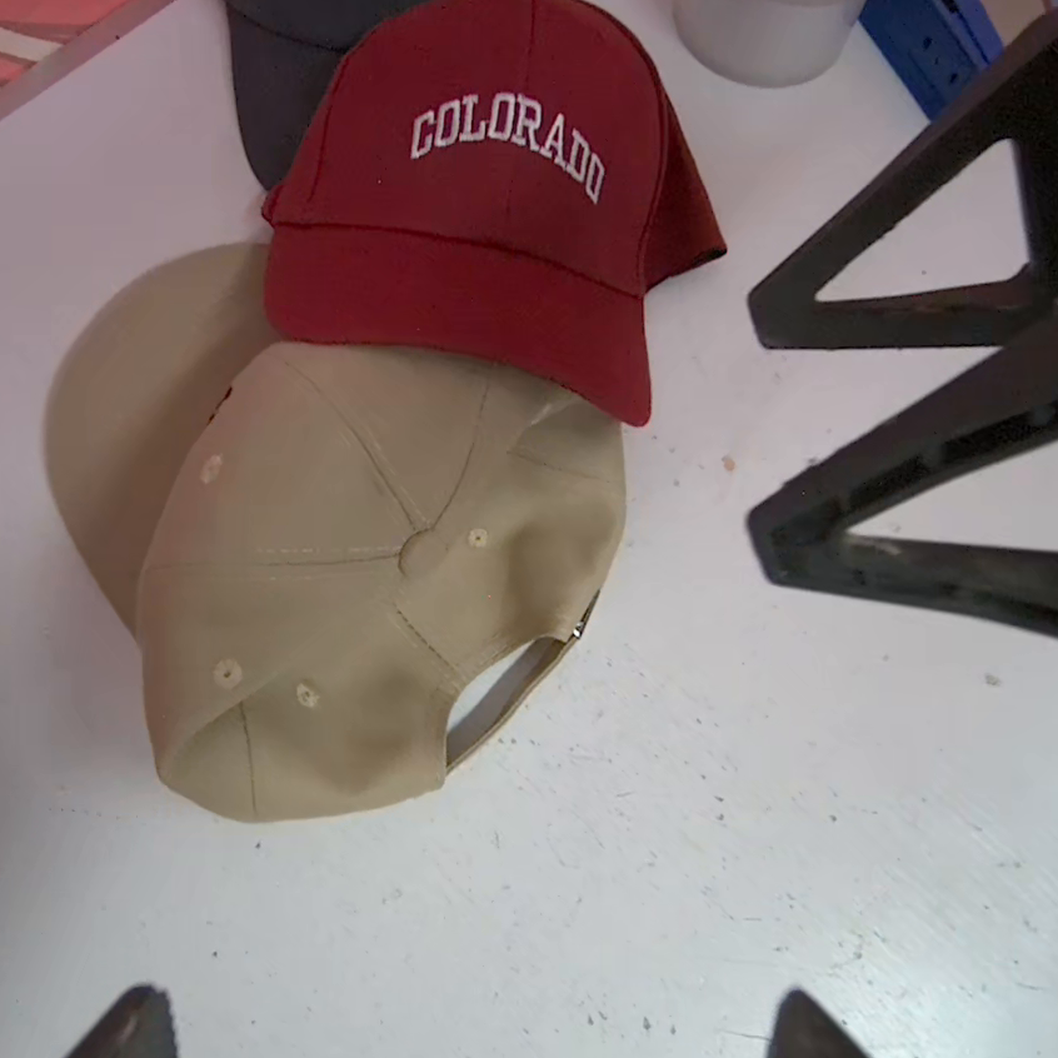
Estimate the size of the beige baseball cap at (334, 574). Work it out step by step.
True size: about 23.3 cm
Endpoints: (48, 440), (543, 672)
Size in pixels = sqrt((543 - 48)^2 + (672 - 440)^2) = 547 px
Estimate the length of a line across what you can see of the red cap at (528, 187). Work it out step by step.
True size: about 19.5 cm
Endpoints: (309, 133), (721, 236)
Size in pixels = sqrt((721 - 309)^2 + (236 - 133)^2) = 425 px
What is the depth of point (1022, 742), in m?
0.342
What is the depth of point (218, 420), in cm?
28.5
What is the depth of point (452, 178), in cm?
32.3
